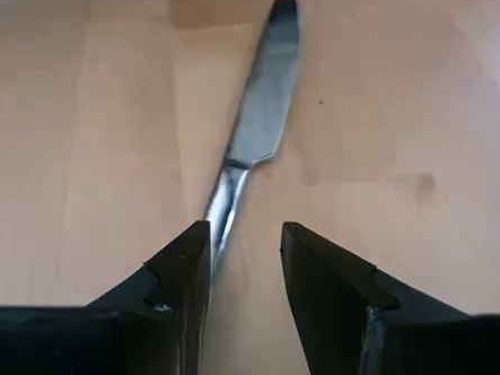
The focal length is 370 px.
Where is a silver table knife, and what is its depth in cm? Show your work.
Location: (260, 104)
Edge pixels: (233, 128), (280, 143)
Apparent size = sqrt((280 - 233)^2 + (143 - 128)^2) = 49 px
True size: about 2.0 cm
Depth = focal length * true size / apparent size = 370 * 2.0 / 49 = 15.1 cm
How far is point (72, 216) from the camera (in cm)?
13.7
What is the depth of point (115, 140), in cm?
15.5
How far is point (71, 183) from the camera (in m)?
0.145
